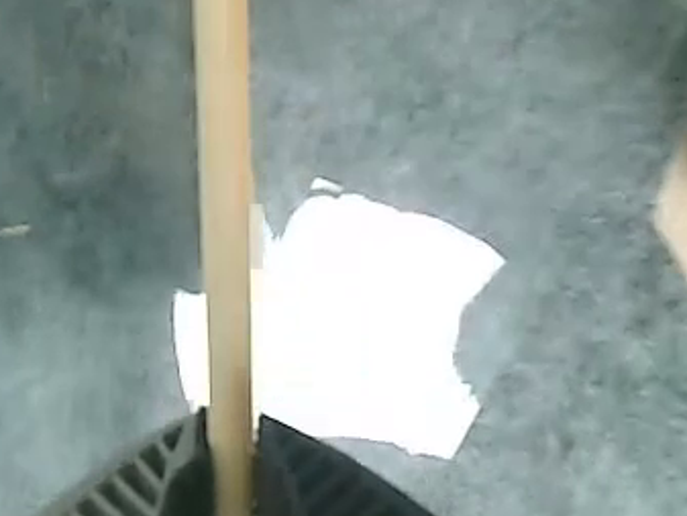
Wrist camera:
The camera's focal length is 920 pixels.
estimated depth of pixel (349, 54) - 15 cm.
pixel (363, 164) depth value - 15 cm.
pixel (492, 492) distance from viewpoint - 18 cm.
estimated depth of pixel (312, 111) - 15 cm.
